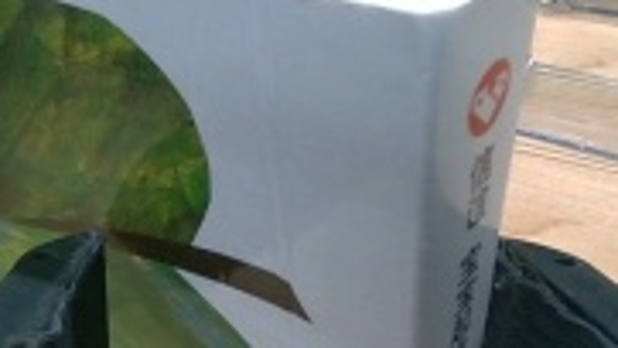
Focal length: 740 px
> How far away from the viewer does the surface at x=397, y=254 sit?
The range from the camera to the surface at x=397, y=254 is 2.7 in.
> depth of the surface at x=356, y=305
Relative to the camera, the surface at x=356, y=305 sits at a depth of 2.9 in.
> Is the leaf cover @ x=29, y=145 further away from the camera than the surface at x=377, y=165? Return a boolean.
true
> Verify: the surface at x=5, y=100 has smaller depth from the camera than the surface at x=329, y=185. Return a boolean.
false
> Estimate the camera's range to the surface at x=363, y=127.
The distance between the camera and the surface at x=363, y=127 comes out to 2.5 in.
> How far is the surface at x=397, y=254 to the leaf cover @ x=29, y=145?
The actual distance between the surface at x=397, y=254 and the leaf cover @ x=29, y=145 is close to 2.0 in.
> Please tell me the depth of the surface at x=230, y=295 as seen from the camera.
The surface at x=230, y=295 is at a depth of 3.4 in.
